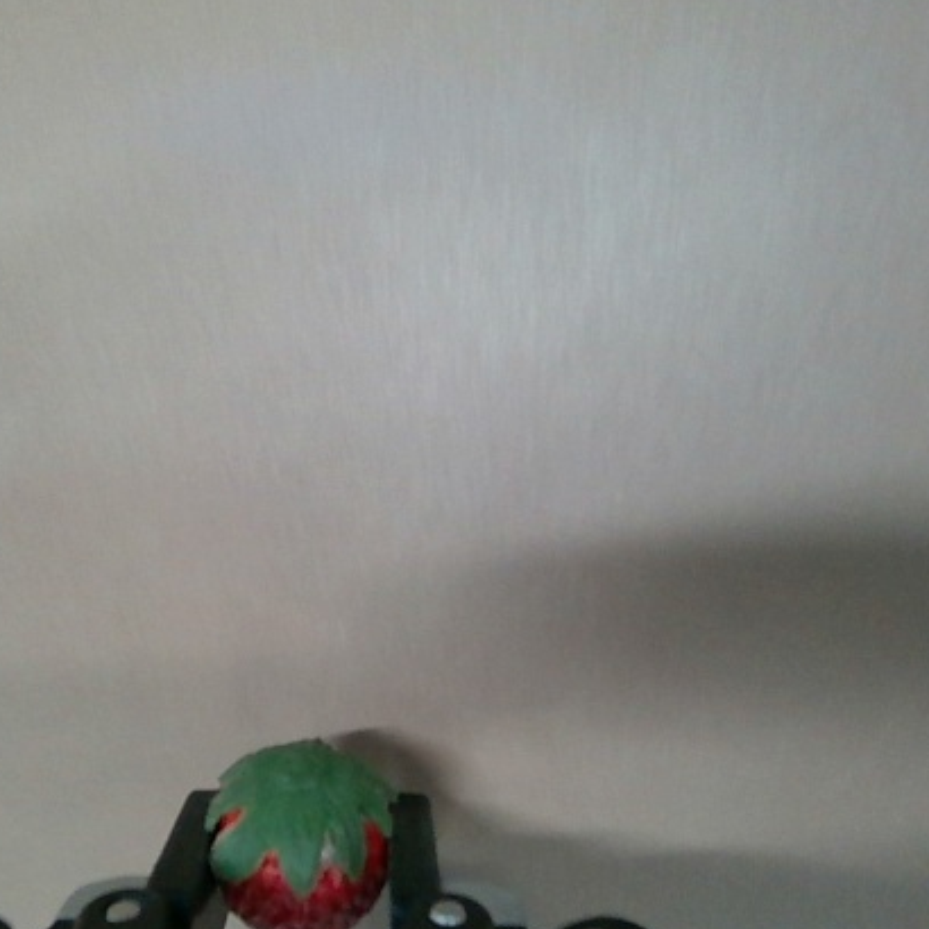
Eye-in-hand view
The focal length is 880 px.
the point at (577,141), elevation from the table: 0.0 centimetres
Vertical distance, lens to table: 14.6 centimetres
